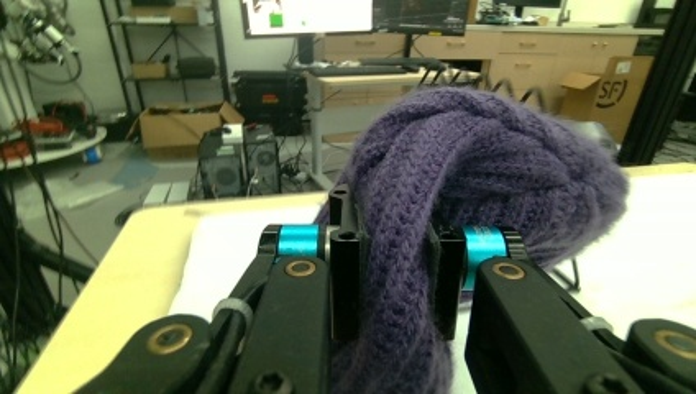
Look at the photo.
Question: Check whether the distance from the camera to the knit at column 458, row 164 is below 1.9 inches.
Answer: nope

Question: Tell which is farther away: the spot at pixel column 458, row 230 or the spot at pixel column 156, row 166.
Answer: the spot at pixel column 156, row 166

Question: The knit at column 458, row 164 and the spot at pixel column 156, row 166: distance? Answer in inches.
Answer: 101.1 inches

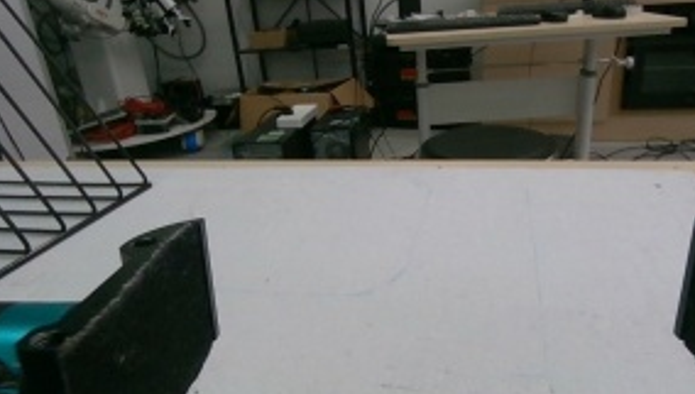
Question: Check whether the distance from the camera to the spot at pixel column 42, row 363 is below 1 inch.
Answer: nope

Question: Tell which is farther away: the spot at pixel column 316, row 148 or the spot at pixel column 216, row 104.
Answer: the spot at pixel column 216, row 104

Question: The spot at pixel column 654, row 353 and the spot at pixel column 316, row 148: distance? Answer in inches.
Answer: 66.8 inches

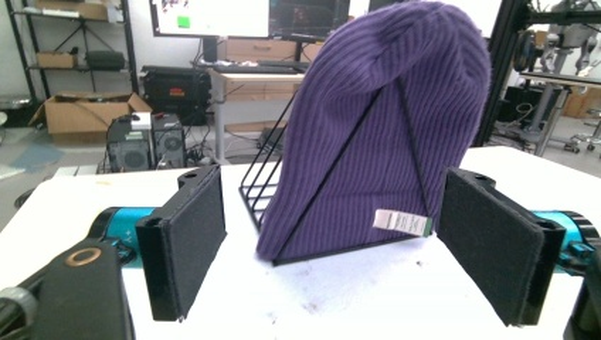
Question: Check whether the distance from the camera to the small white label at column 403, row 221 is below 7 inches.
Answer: nope

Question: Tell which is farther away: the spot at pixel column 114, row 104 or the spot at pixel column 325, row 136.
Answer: the spot at pixel column 114, row 104

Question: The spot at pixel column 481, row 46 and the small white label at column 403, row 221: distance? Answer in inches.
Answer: 6.9 inches

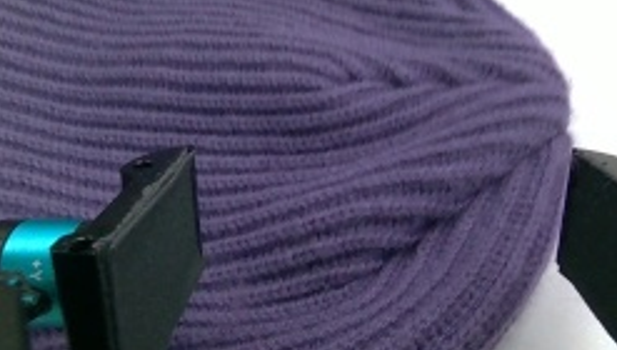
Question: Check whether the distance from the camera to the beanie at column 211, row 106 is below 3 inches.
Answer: nope

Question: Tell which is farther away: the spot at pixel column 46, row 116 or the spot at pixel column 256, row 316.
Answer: the spot at pixel column 46, row 116

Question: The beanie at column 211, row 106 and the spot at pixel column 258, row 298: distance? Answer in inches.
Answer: 2.3 inches

